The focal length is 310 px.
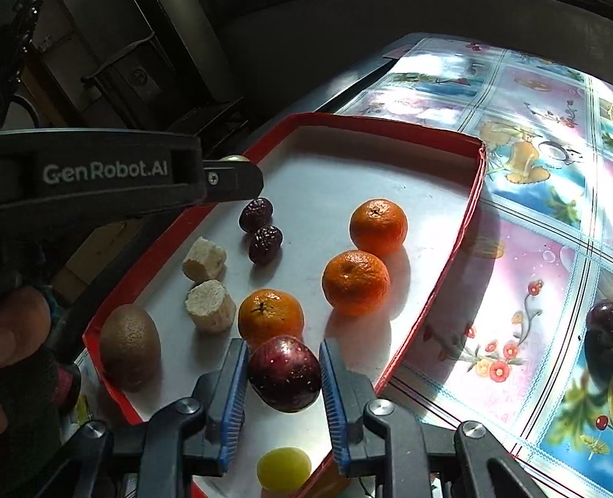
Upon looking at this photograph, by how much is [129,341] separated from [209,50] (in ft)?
6.009

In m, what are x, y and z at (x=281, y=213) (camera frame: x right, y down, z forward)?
(-0.020, -0.029, 0.253)

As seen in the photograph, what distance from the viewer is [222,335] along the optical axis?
0.629ft

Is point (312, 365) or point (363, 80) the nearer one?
point (312, 365)

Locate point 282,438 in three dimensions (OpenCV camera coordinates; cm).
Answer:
(-1.1, 9.8, 14.0)

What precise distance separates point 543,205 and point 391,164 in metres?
0.131

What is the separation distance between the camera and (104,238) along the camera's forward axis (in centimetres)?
138.2

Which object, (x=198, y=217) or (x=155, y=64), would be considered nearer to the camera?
(x=198, y=217)

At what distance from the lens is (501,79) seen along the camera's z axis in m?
0.307

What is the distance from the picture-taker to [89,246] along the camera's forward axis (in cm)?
132.5

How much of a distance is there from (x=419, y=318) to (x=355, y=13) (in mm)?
1454

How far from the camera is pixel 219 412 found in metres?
0.074

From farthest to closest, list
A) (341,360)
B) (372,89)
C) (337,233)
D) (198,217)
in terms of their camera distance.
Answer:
1. (372,89)
2. (198,217)
3. (337,233)
4. (341,360)

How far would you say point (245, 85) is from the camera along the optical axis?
5.924ft

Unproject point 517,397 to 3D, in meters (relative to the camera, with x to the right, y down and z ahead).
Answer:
(0.111, 0.073, 0.119)

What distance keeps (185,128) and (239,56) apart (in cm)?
73.2

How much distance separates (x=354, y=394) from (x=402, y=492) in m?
0.039

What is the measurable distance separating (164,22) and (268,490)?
1.855 m

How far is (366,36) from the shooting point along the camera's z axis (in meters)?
1.156

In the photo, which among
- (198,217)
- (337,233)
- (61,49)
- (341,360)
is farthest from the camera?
(61,49)

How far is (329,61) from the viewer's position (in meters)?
1.373

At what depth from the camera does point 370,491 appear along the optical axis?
0.113 meters

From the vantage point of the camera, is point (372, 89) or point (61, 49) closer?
point (372, 89)
